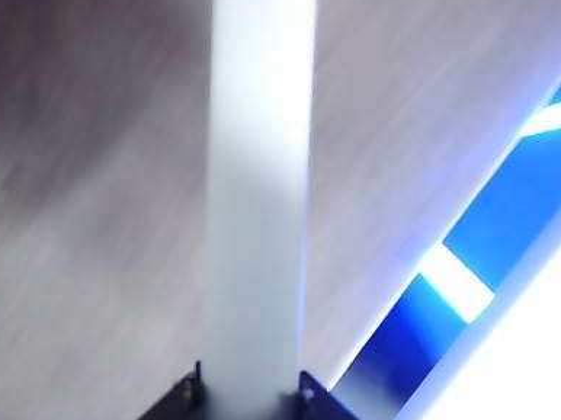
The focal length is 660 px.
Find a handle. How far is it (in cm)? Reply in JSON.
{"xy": [259, 202], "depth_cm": 10.9}
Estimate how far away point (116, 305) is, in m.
0.26
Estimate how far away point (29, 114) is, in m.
0.25
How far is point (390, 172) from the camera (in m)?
0.25
